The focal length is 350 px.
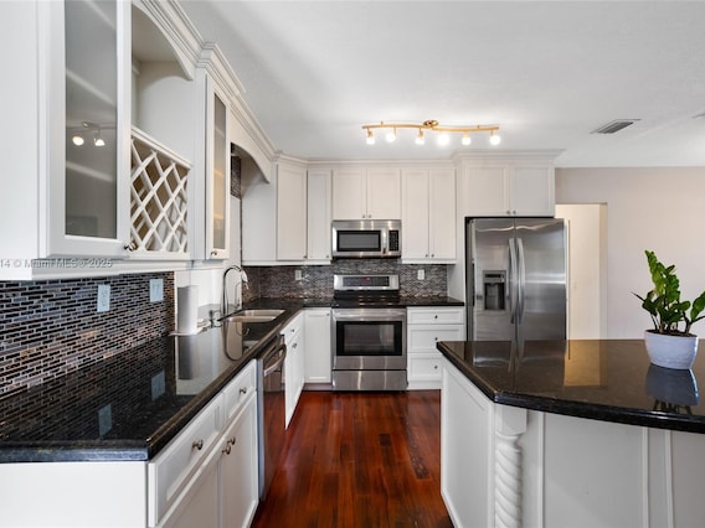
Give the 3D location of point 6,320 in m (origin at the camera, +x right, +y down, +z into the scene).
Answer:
(-1.05, 0.17, 1.05)

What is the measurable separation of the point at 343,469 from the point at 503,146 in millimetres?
3094

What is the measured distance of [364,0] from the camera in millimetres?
1441

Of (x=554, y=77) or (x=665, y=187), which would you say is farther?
(x=665, y=187)

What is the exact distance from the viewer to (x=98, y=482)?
810mm

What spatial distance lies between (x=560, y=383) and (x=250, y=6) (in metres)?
1.90

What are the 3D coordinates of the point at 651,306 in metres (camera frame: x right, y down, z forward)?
(1.10, 0.16, 1.29)

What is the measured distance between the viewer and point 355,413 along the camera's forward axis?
9.86 feet

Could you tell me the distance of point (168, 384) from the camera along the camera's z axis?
3.88ft

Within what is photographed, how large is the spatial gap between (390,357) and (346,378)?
477 mm

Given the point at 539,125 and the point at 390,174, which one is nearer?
the point at 539,125

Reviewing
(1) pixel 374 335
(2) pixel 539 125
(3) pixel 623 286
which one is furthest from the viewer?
(3) pixel 623 286

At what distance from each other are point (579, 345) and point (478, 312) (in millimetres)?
1639

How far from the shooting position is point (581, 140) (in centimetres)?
321

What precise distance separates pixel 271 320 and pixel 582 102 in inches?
105

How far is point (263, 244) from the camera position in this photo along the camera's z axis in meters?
3.60

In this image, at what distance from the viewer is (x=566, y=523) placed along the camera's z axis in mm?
1159

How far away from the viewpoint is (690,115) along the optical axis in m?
2.68

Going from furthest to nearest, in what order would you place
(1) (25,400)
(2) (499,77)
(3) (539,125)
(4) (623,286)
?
(4) (623,286), (3) (539,125), (2) (499,77), (1) (25,400)

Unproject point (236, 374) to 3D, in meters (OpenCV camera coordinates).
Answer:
(-0.48, 0.46, 1.43)

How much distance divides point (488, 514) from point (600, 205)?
4225 mm

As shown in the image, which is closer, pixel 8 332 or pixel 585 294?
pixel 8 332

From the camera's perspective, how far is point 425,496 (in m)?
1.94
